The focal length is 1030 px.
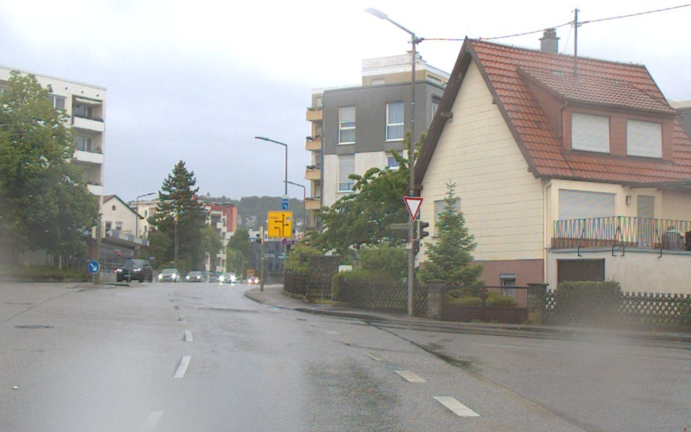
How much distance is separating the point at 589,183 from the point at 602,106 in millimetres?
2810

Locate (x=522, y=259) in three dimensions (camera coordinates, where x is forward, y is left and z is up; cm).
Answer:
(3358, -578, -136)

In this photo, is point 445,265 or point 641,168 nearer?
point 445,265

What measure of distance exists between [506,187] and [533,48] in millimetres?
5946

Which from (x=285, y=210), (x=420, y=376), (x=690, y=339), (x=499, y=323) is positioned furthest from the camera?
(x=285, y=210)

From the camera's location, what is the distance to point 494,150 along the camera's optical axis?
35.2 metres

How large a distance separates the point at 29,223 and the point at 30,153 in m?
5.66

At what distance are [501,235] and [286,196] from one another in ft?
96.4

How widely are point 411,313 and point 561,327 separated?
6.30 m

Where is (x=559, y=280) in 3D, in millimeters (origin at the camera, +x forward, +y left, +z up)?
(32377, -6737, -1933)

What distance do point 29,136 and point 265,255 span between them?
68.0 feet

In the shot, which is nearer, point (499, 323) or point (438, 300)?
point (499, 323)

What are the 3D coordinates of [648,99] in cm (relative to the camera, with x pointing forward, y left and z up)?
(3673, -1076, 394)

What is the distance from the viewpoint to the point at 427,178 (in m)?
38.9

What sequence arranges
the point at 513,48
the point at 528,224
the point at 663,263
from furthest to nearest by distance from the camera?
the point at 513,48, the point at 528,224, the point at 663,263

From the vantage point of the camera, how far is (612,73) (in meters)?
38.8

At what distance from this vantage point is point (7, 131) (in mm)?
72847

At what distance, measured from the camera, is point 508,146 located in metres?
34.6

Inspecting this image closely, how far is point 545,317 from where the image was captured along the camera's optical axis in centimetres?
2867

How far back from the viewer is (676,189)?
35.7m

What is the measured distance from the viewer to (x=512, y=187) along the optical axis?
112ft

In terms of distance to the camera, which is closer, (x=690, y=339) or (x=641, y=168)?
(x=690, y=339)

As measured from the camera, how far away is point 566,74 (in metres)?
37.0
